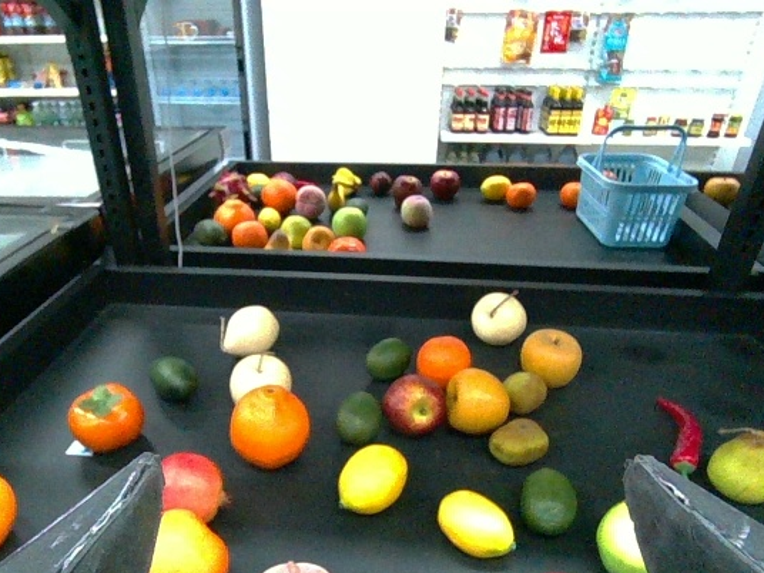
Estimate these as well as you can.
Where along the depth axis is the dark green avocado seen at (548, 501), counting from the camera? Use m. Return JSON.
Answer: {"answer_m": 0.596}
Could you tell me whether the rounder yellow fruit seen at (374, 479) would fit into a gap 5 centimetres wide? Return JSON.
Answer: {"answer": false}
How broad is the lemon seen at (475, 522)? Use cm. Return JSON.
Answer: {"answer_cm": 8.3}
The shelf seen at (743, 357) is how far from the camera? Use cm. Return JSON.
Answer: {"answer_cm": 89.9}
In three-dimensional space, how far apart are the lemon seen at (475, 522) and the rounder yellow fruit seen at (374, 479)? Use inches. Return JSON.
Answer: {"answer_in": 4.5}
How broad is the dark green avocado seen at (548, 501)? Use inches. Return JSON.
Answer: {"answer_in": 2.3}
